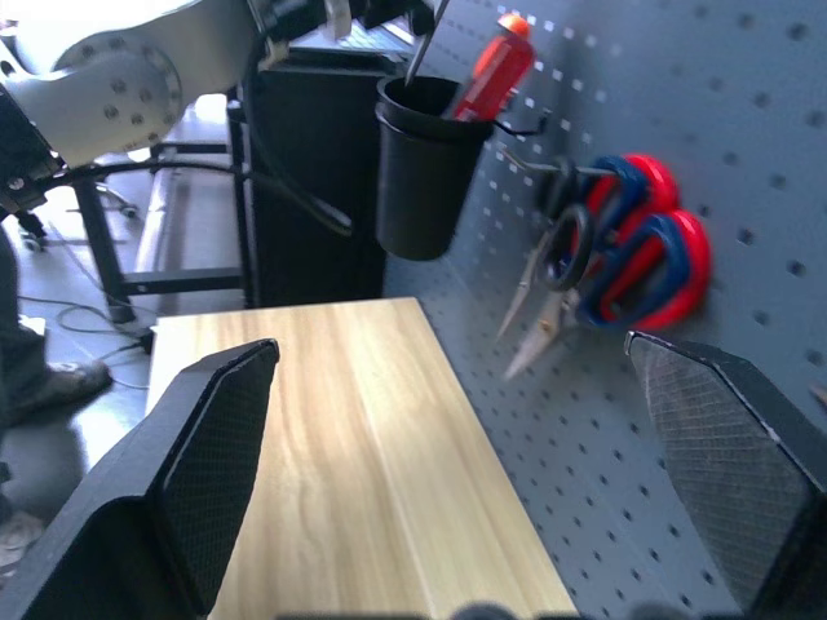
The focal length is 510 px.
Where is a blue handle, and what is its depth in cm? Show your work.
Location: (659, 226)
Opposite edges: (583, 322), (682, 239)
Size in pixels = √((682 − 583)² + (322 − 239)²) = 129 px
True size ≈ 6.1 cm
Distance from the camera = focal length × true size ÷ size in pixels = 510 × 6.1 ÷ 129 = 24.1 cm
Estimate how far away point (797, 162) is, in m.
0.183
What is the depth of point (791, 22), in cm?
18.3
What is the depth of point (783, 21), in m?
0.186
